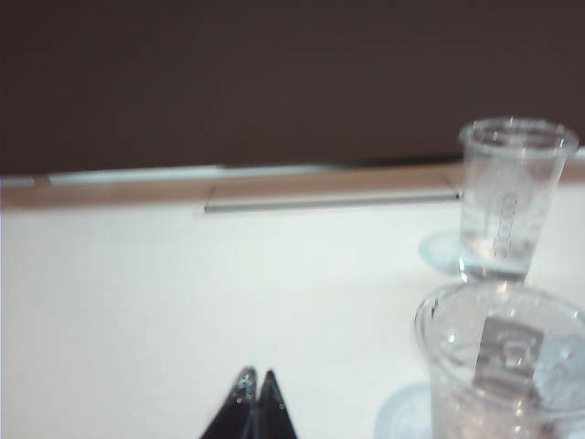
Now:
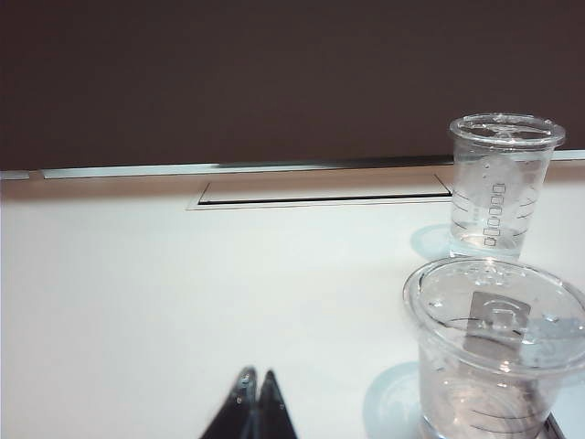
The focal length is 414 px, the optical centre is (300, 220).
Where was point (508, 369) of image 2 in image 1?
[522, 412]
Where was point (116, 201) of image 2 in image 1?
[122, 208]
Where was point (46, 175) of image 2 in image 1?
[52, 180]
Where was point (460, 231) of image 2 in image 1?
[470, 242]
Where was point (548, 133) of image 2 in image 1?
[562, 141]
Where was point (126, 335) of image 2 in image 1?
[133, 351]
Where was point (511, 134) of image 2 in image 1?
[523, 143]
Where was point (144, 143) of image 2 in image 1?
[149, 147]
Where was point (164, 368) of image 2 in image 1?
[171, 387]
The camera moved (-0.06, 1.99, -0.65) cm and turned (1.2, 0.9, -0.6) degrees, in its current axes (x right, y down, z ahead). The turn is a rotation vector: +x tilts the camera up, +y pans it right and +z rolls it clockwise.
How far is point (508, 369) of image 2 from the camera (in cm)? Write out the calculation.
Match in image 1: (522, 412)
Lens distortion: small
Without the rotation = (522, 412) rotated by (-1.2, -0.9, 0.6) degrees = (514, 423)
Disparity in y = 423 - 369 = 54 px
Pixels from centre = 423 - 220 = 203 px
Depth = (focal length · move down - pixels from centre · move ahead) / disparity = (414 · 1.99 - 203 · (-0.65)) / 54 = (823.86 - (-131.95)) / 54 = 955.81 / 54 = 17.7 cm
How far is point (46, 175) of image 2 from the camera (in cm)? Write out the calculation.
Match in image 1: (52, 180)
Lens distortion: small
Without the rotation = (52, 180) rotated by (-1.2, -0.9, 0.6) degrees = (44, 186)
Disparity in y = 186 - 175 = 11 px
Pixels from centre = 186 - 220 = -34 px
Depth = (focal length · move down - pixels from centre · move ahead) / disparity = (414 · 1.99 - (-34) · (-0.65)) / 11 = (823.86 - 22.1) / 11 = 801.76 / 11 = 72.9 cm
